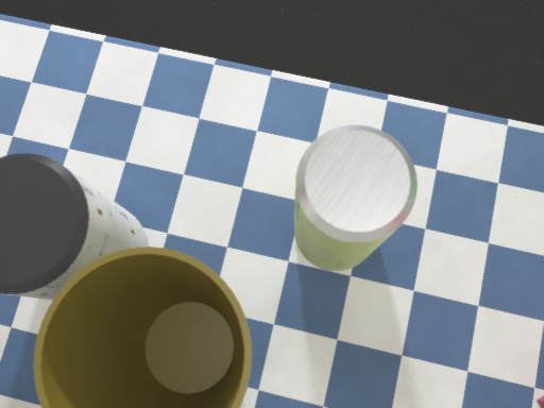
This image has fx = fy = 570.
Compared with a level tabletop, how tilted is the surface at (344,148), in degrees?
0
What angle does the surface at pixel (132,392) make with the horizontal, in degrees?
82
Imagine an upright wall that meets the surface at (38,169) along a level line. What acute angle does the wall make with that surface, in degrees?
89
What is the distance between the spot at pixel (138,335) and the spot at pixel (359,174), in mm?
182
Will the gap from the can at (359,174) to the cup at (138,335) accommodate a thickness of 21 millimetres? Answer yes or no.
Yes.
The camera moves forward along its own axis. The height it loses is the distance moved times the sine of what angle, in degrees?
78
